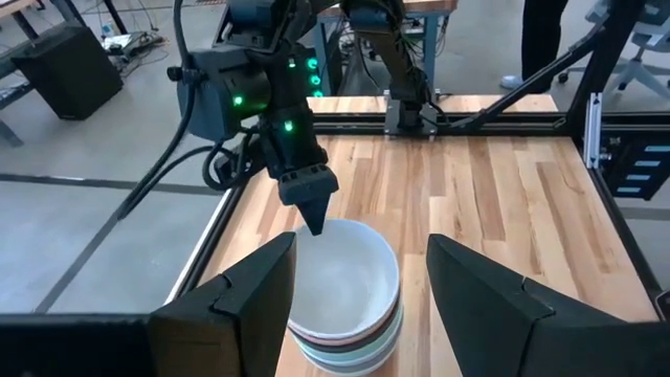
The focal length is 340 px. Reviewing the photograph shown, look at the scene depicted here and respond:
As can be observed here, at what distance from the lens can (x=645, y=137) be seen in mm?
727

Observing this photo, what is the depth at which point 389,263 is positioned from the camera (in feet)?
1.305

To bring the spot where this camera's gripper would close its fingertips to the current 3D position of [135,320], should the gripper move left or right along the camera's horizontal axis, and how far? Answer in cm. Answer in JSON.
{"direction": "left", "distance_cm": 3.1}

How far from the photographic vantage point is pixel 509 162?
729mm

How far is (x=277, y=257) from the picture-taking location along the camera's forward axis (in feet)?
0.282

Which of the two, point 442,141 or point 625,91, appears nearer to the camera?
point 442,141

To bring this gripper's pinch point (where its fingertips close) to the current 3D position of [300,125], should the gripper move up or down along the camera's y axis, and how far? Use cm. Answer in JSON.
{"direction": "up", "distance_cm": 8.6}

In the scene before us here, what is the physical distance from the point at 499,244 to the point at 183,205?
1.863m

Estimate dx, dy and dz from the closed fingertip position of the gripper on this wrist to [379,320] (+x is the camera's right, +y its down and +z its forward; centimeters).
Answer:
(3.3, 11.2, 23.4)

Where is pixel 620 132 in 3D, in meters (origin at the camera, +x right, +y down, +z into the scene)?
(0.619, -0.129, 0.734)

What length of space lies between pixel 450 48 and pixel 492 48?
1.160 ft

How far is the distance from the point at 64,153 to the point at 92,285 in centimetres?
145.7

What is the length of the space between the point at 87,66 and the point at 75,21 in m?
0.565

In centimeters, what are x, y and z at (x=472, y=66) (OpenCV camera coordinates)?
(111.6, -102.9, 278.0)

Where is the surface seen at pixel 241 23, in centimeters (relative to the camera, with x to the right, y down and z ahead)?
(-8.6, -15.1, 30.2)

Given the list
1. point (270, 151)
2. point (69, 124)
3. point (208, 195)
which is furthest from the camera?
point (69, 124)

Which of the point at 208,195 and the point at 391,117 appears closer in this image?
the point at 391,117

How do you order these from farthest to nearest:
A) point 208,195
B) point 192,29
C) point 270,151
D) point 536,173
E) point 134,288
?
point 192,29 > point 208,195 > point 134,288 > point 536,173 > point 270,151

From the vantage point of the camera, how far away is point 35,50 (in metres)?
2.590

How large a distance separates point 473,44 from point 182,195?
274.8 cm

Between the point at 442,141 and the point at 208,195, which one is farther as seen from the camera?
the point at 208,195

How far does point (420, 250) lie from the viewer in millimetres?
602

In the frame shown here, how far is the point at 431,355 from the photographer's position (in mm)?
477

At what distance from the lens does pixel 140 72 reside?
3.483 meters

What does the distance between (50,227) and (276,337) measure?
2576mm

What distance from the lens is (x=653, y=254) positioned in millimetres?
1407

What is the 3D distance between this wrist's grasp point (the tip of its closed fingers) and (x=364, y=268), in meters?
0.328
